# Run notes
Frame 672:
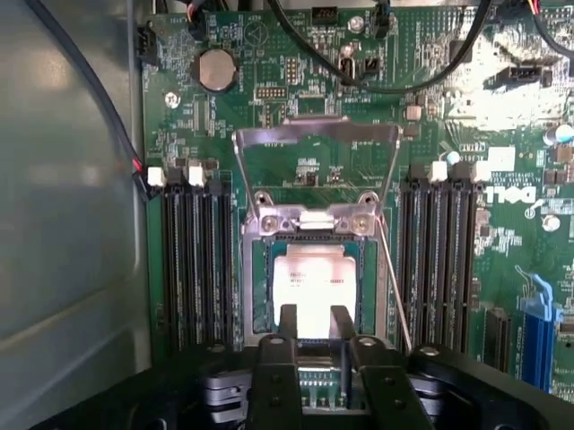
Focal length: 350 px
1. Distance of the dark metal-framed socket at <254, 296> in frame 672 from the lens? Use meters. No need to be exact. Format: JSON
{"estimate_m": 0.19}
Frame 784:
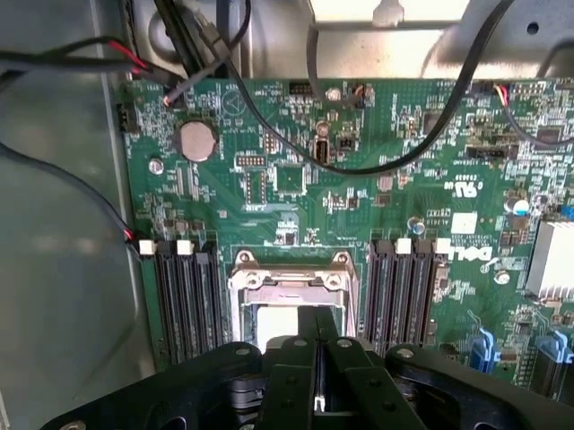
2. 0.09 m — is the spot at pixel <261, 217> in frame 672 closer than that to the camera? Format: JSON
{"estimate": false}
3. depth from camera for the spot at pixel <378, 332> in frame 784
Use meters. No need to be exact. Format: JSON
{"estimate_m": 0.21}
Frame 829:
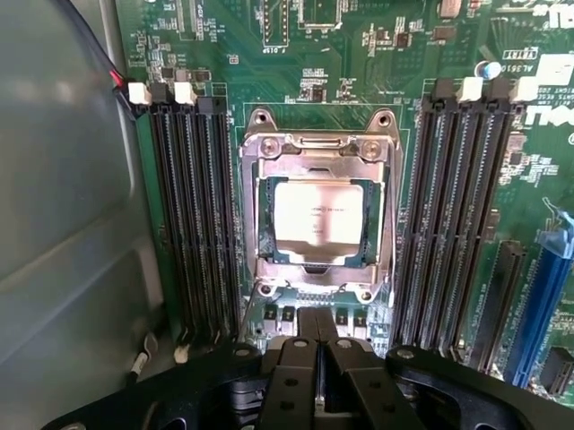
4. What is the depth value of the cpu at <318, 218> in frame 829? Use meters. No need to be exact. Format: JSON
{"estimate_m": 0.17}
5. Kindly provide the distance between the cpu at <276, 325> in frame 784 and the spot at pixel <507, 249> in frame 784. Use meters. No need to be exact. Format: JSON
{"estimate_m": 0.14}
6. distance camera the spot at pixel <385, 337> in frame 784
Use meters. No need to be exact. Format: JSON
{"estimate_m": 0.21}
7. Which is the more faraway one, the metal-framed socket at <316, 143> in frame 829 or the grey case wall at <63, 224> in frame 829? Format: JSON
{"estimate": "metal-framed socket"}
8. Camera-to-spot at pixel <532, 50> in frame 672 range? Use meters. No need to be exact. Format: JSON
{"estimate_m": 0.17}
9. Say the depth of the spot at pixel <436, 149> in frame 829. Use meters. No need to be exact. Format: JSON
{"estimate_m": 0.16}
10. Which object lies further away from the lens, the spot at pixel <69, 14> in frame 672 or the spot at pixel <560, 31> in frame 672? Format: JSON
{"estimate": "spot at pixel <560, 31> in frame 672"}
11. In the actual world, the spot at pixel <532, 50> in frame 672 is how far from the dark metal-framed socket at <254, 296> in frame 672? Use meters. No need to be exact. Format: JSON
{"estimate_m": 0.19}
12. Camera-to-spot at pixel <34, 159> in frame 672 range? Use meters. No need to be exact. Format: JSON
{"estimate_m": 0.12}
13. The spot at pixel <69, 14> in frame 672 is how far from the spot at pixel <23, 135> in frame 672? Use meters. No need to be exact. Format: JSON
{"estimate_m": 0.05}
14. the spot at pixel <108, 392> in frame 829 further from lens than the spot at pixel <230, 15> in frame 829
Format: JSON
{"estimate": true}
